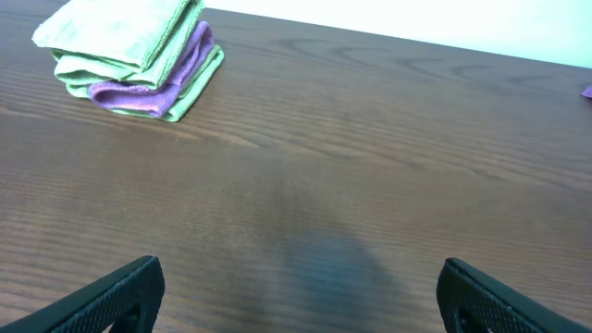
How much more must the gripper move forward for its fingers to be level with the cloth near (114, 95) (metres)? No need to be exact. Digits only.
0.23
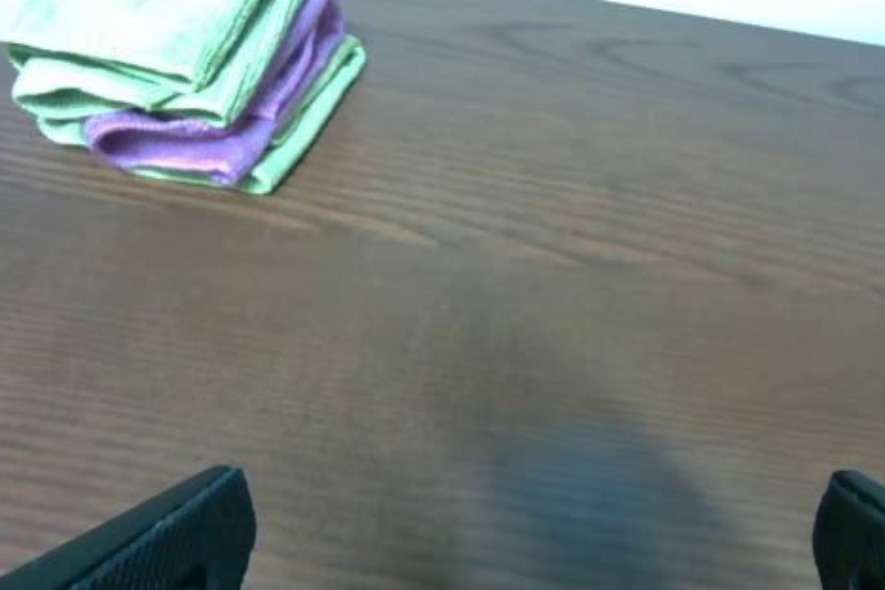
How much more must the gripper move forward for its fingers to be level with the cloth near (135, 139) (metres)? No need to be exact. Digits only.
0.22
